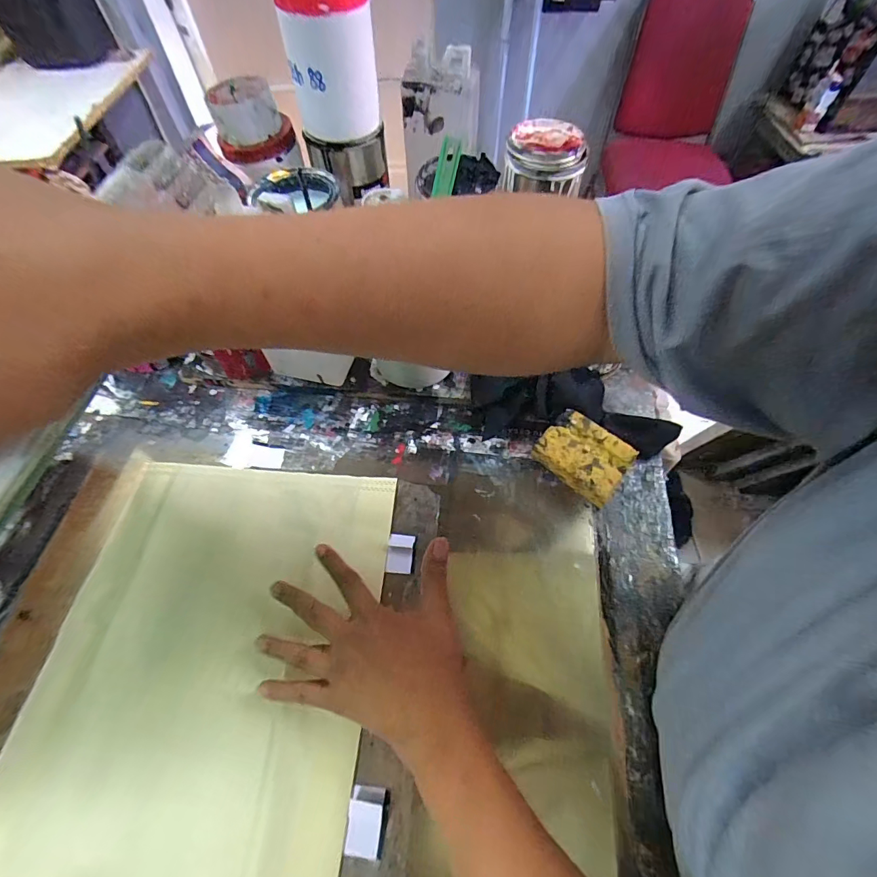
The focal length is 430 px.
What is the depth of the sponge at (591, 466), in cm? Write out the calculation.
Opposite edges: (546, 428), (620, 484)
Real size ~ 10.3 cm
Apparent size = sqrt((620 - 546)**2 + (484 - 428)**2) = 93 px
Depth = focal length * real size / apparent size = 430 * 10.3 / 93 = 47.6 cm
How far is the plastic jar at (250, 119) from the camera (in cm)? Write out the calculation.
Opposite edges: (236, 76), (263, 161)
Real size ~ 11.7 cm
Apparent size = sqrt((263 - 236)**2 + (161 - 76)**2) = 89 px
Depth = focal length * real size / apparent size = 430 * 11.7 / 89 = 56.5 cm
